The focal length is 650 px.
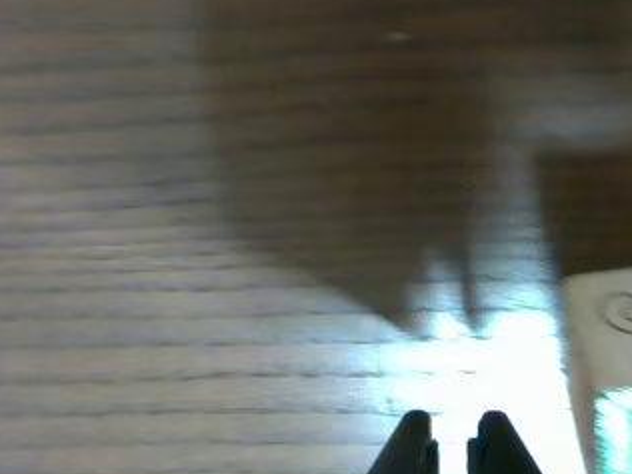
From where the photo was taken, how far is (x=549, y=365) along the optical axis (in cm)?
10.8

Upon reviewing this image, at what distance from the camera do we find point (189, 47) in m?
0.10

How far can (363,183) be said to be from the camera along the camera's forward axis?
0.10 meters

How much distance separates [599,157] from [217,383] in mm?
77

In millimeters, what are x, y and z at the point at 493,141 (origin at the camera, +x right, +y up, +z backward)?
(27, 15, -95)

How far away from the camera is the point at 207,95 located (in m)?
0.10

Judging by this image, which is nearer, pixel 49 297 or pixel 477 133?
pixel 477 133

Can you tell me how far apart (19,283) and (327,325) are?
52 millimetres

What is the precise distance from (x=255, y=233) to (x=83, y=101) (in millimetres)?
32

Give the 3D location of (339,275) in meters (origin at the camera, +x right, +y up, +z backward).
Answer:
(0.004, -0.006, -0.109)

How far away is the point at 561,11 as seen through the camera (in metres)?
0.09

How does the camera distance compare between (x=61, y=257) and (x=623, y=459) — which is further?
(x=61, y=257)

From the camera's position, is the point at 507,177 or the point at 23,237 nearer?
the point at 507,177

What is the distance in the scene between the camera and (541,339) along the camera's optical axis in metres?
0.11

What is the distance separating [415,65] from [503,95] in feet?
0.04

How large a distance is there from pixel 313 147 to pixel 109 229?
0.121ft

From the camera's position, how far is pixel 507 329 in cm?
10.7

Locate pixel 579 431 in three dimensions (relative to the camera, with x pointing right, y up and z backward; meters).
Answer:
(0.046, -0.034, -0.109)

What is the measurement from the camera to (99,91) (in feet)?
0.34

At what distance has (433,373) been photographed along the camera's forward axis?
0.372ft

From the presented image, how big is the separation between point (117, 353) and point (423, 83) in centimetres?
7.2
